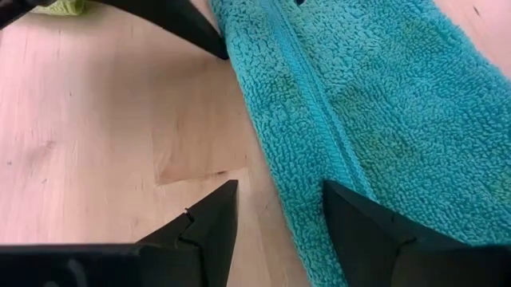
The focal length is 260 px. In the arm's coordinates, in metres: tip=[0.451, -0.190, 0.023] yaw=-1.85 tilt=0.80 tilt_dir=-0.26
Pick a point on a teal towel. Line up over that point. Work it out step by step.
Teal towel: at (378, 96)
Where the gripper would land: (281, 191)
Gap right in the picture: about 0.047 m
Gap up in the picture: about 0.045 m
Picture right, in the arm's axes = (cos(yaw), sin(yaw)) = (cos(-1.85), sin(-1.85)) = (-0.276, -0.961)
Picture up, in the arm's axes = (-sin(yaw), cos(yaw)) = (0.961, -0.276)
Move = gap right * picture right + gap up * picture up = 0.047 * (-0.276, -0.961) + 0.045 * (0.961, -0.276) = (0.030, -0.058) m
Target = tip + move = (0.451, -0.190) + (0.030, -0.058) = (0.481, -0.248) m
Distance to move = sqrt(0.030^2 + (-0.058)^2) = 0.065 m
Lined up to begin with (within 0.02 m)? 0.065 >= 0.02, so no
